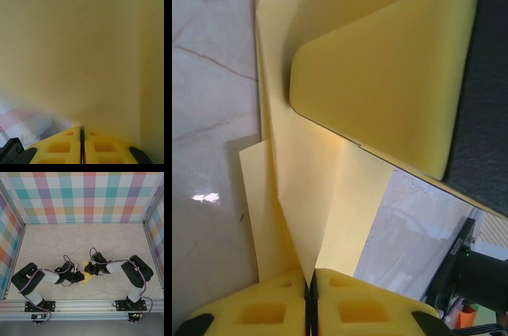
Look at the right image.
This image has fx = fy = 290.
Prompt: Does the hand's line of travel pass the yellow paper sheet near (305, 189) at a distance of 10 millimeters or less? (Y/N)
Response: N

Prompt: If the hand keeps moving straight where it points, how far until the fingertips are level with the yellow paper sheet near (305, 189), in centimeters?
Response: 1.0 centimeters

